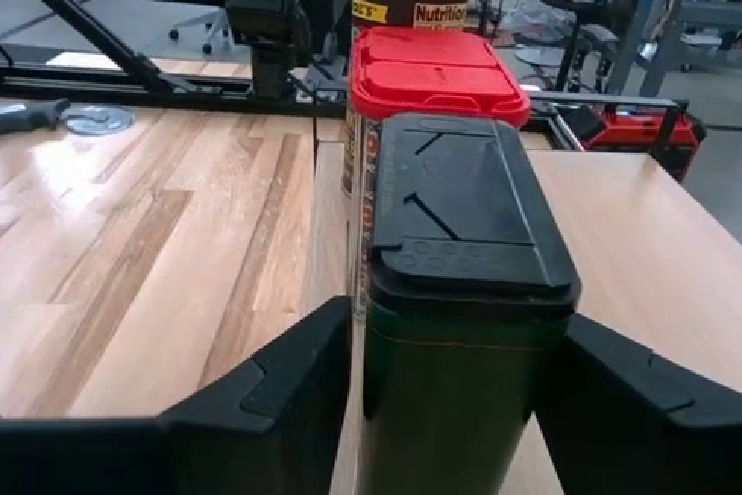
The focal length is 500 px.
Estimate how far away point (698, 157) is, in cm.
262.7
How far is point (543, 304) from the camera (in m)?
0.071
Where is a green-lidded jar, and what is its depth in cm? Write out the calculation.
Position in the image: (475, 286)
Opposite edges: (368, 308), (567, 318)
Apparent span = sqrt((567 - 368)^2 + (318 - 308)^2) = 199 px
True span: about 2.9 cm
Depth = focal length * true span / apparent span = 500 * 2.9 / 199 = 7.3 cm
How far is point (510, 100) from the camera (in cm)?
13.0
